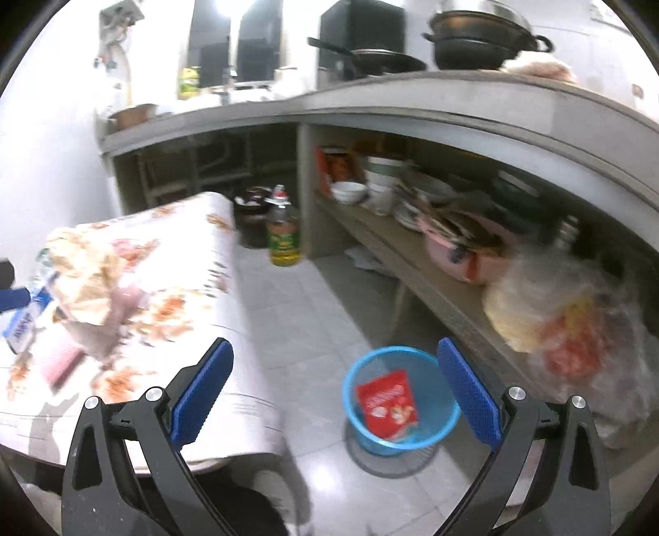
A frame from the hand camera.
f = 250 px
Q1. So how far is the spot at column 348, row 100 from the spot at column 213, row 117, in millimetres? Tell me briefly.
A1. Best guess: 734 mm.

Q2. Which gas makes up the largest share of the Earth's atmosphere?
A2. Nitrogen makes up the largest share of the Earth's atmosphere.

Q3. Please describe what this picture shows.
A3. The picture shows a kitchen viewed from above a gripper, with a cloth-covered table on the left, a counter with cookware and cluttered shelving on the right, and a blue container holding a red packet on the tiled floor.

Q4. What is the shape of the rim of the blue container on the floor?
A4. Round.

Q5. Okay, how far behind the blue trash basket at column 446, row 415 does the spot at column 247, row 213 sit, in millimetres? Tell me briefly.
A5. by 726 mm

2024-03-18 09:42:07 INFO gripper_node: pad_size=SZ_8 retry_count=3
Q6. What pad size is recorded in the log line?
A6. The recorded pad size is SZ_8.

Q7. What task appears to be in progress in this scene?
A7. The gripper appears to be putting a red packet into the blue container or taking it out.

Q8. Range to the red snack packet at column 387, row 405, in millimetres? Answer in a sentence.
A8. I'd say 549 mm.

